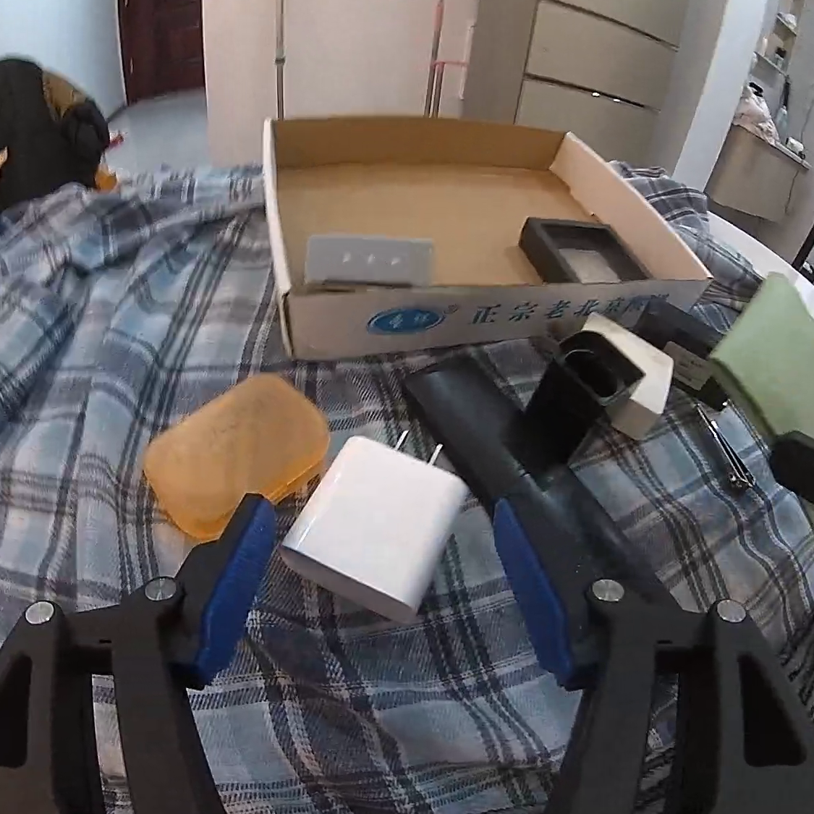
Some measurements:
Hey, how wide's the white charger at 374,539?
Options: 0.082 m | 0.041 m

0.041 m

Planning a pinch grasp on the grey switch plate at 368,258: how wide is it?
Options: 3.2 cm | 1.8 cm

1.8 cm

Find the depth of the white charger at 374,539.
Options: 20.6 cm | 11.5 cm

11.5 cm

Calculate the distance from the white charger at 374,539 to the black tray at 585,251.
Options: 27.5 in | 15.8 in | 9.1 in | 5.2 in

9.1 in

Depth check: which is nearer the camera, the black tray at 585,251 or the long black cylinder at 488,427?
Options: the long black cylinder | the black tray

the long black cylinder

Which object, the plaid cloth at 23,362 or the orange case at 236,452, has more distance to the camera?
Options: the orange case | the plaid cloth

the plaid cloth

